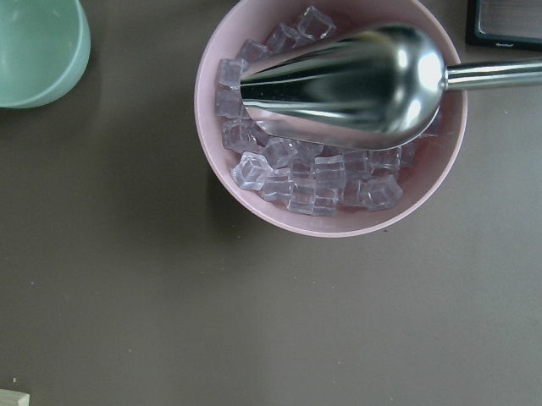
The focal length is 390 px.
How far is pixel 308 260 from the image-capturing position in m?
0.376

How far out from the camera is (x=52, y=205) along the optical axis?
385 millimetres

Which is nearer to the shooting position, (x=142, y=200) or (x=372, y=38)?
(x=372, y=38)

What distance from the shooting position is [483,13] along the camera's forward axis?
1.233 ft

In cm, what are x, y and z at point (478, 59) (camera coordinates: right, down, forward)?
(20.2, -13.9, 38.2)

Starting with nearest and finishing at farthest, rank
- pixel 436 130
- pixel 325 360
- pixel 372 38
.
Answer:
pixel 372 38 → pixel 436 130 → pixel 325 360

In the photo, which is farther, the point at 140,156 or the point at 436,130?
the point at 140,156

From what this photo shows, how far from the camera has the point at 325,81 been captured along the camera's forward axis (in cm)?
28.2

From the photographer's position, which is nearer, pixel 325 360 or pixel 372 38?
pixel 372 38

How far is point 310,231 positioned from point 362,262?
0.385 ft

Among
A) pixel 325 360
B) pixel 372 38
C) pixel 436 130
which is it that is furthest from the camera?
pixel 325 360

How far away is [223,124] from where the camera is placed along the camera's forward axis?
325 mm

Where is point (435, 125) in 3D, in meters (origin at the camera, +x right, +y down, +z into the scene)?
(0.130, -0.061, 0.312)

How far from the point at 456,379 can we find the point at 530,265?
12.9cm

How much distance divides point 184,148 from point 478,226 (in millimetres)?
293

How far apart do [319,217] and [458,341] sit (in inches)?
7.29

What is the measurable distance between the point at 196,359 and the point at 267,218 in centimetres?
17.8

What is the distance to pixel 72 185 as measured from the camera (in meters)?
0.385

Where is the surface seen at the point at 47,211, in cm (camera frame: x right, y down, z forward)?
(-22.0, 1.0, 38.4)

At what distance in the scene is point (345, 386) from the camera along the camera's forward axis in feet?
1.214

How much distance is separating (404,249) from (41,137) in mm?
372

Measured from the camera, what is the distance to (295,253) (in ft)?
1.236

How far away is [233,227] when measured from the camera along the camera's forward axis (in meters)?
0.379
